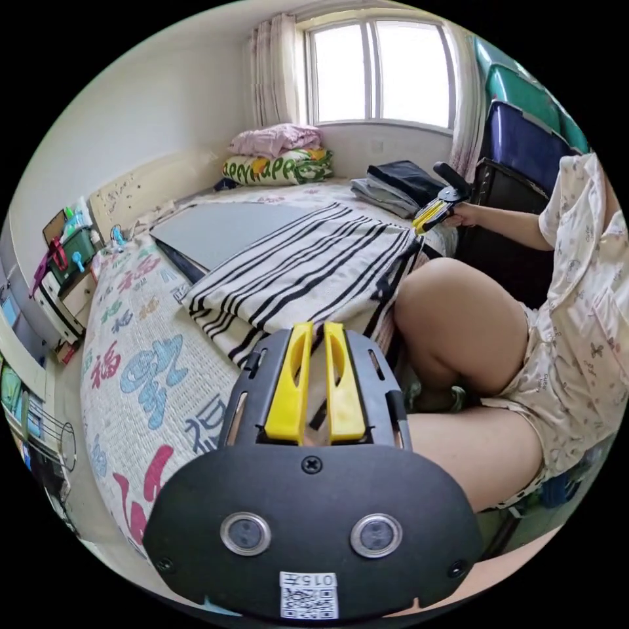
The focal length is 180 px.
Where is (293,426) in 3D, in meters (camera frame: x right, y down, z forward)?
(-0.009, 0.040, 0.062)

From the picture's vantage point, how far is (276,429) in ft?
0.200

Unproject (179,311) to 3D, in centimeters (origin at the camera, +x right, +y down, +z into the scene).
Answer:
(-30.3, -2.0, 33.9)

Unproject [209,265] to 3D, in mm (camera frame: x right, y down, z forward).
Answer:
(-285, -144, 424)

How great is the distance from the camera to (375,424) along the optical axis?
62 mm

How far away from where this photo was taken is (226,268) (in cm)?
37.9

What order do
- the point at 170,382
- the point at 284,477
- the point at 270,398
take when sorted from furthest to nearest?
1. the point at 170,382
2. the point at 270,398
3. the point at 284,477

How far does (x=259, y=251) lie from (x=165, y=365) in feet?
1.082

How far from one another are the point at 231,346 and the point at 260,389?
231 mm

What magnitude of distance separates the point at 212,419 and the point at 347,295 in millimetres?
283

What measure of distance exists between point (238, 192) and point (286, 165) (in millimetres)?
485

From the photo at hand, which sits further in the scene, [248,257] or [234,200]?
[234,200]

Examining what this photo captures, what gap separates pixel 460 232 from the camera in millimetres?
746

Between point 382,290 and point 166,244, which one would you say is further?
point 166,244

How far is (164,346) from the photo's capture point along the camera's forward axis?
28.3 cm

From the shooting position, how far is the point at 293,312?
0.290 metres

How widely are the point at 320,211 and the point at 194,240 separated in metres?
0.488

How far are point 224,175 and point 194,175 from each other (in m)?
0.376

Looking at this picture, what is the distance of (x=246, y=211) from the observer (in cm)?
72.8

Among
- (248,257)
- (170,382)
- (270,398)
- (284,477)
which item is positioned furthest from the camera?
(248,257)

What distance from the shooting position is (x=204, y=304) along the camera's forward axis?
0.318m

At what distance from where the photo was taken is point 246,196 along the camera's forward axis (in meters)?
1.090

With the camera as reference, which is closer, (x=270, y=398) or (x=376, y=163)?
(x=270, y=398)
